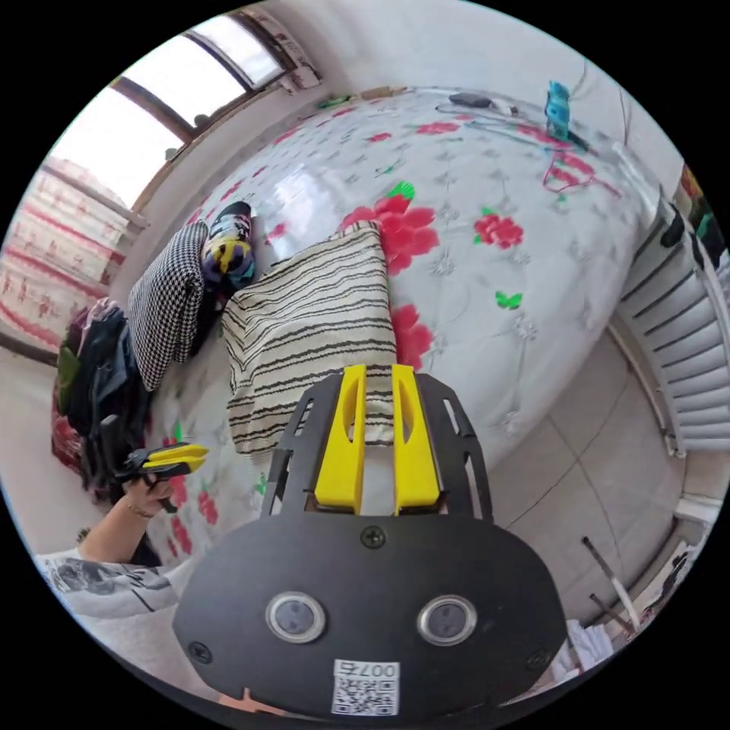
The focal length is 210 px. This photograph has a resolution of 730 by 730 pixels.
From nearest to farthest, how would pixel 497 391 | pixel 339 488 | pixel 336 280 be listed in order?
pixel 339 488, pixel 497 391, pixel 336 280

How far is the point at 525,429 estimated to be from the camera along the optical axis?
0.683ft

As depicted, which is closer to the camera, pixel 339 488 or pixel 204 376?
pixel 339 488

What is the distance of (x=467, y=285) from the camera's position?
0.25 m

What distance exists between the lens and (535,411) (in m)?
0.21

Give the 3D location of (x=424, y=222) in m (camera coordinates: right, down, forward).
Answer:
(0.089, -0.239, 0.283)

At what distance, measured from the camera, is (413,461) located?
7.0 cm

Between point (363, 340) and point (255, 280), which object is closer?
point (363, 340)

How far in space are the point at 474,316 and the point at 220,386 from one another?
473mm

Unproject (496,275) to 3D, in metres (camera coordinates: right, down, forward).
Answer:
(0.170, -0.129, 0.236)

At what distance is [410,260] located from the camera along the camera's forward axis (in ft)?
0.93

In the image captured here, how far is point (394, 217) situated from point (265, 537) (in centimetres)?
40.9

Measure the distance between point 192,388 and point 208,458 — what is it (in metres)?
0.18

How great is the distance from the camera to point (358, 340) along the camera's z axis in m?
0.26

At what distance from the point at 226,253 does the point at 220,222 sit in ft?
0.48

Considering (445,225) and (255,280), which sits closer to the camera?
(445,225)

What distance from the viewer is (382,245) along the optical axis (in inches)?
11.94

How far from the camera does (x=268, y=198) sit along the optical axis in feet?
1.50

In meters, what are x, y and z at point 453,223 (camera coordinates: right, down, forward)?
(0.132, -0.231, 0.267)

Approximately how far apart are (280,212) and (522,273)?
54.0cm

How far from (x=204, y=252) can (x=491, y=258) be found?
498mm

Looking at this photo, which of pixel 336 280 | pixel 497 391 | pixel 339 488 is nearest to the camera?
pixel 339 488

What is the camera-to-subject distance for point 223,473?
0.35 metres
